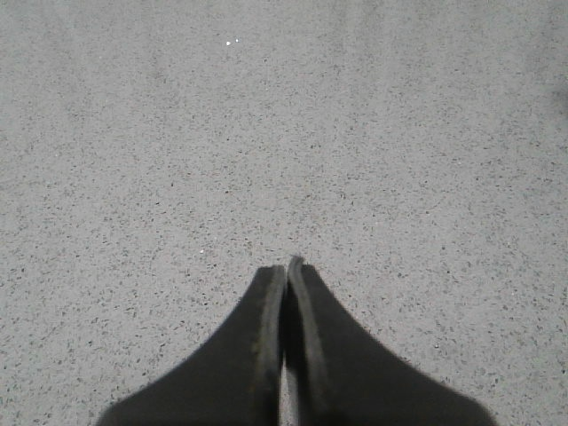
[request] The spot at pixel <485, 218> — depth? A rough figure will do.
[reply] about 0.33 metres
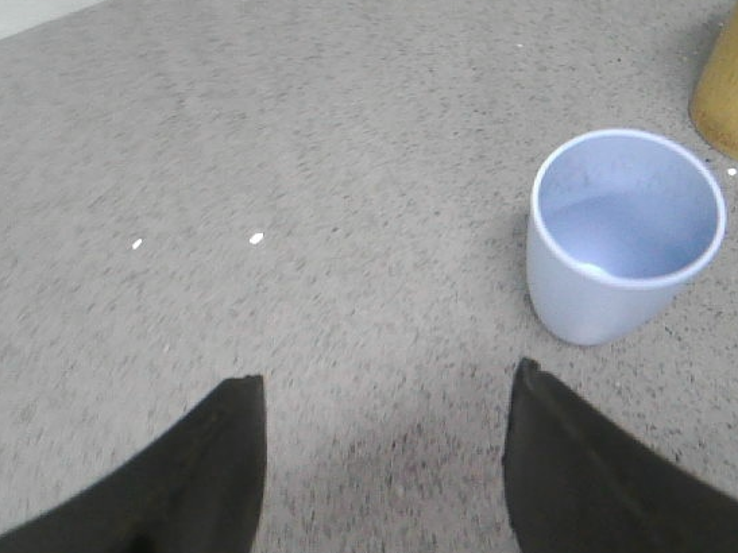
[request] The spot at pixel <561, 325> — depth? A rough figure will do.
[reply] about 0.34 metres
